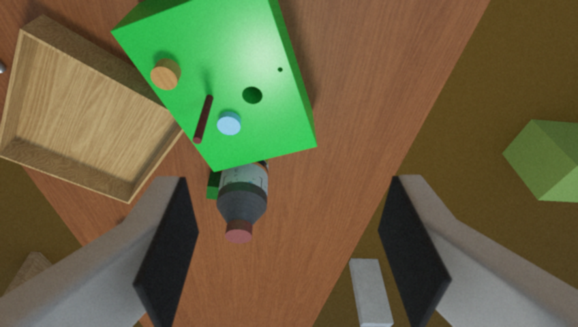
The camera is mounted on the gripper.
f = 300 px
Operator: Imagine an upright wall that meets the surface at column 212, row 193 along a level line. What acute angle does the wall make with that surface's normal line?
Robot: Approx. 0°
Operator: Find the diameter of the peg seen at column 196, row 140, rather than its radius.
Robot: Approx. 7 mm
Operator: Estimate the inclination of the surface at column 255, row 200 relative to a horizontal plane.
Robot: Approx. 57°
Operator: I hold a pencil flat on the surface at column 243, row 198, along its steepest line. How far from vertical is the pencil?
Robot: Approx. 33°
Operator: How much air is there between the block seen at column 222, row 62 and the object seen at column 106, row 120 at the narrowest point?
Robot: Approx. 6 mm
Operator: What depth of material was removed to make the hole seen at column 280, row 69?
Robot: Approx. 7 mm
